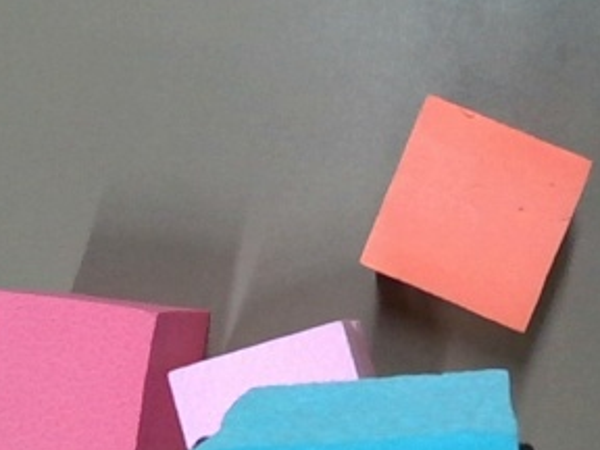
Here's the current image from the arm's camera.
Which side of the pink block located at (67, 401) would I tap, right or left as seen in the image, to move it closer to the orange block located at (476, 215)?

left

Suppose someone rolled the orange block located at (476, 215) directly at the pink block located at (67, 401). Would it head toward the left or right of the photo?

left

